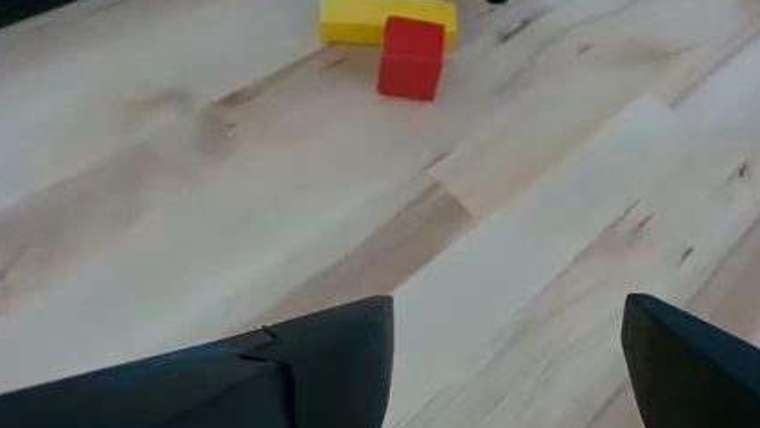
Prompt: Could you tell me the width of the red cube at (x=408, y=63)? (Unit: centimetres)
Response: 3.1 centimetres.

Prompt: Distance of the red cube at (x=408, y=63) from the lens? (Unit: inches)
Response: 11.8 inches.

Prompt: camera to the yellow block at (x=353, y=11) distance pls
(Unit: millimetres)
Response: 313 millimetres.

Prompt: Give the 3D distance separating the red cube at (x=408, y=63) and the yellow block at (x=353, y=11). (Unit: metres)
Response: 0.047 metres.

